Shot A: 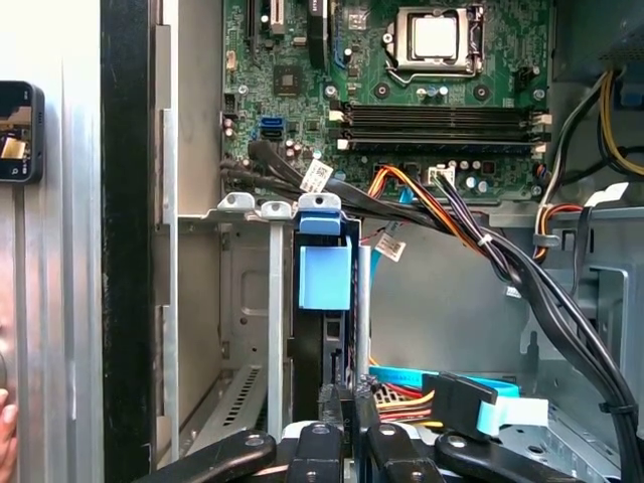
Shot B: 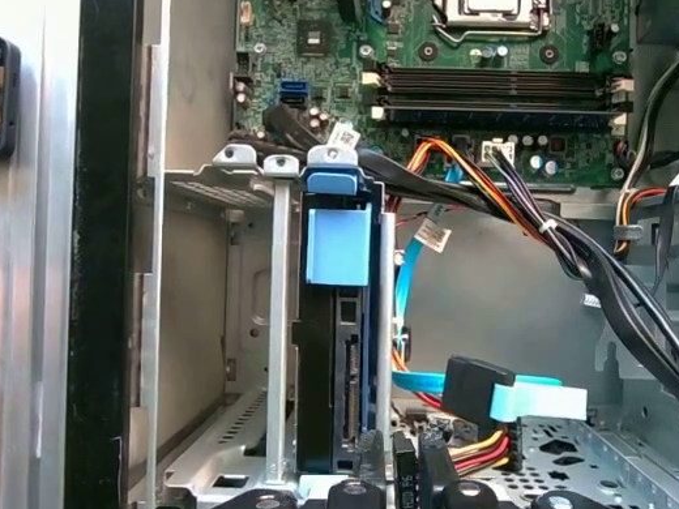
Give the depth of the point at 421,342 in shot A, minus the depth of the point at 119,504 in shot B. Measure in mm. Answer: 158 millimeters.
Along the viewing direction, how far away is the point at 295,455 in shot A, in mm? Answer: 99 millimeters.
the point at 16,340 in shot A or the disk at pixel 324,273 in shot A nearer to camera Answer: The disk at pixel 324,273 in shot A.
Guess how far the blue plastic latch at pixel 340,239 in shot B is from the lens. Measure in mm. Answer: 179 millimeters.
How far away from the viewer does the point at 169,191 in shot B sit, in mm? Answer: 235 millimeters.
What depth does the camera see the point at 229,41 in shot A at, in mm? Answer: 297 millimeters.
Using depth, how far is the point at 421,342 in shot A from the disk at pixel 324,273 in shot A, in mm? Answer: 193 millimeters.
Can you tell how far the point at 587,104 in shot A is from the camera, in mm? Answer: 288 millimeters.
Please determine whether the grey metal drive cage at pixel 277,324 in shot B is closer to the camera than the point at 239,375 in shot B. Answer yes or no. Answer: Yes.
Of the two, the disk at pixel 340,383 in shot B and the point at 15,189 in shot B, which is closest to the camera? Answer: The disk at pixel 340,383 in shot B.
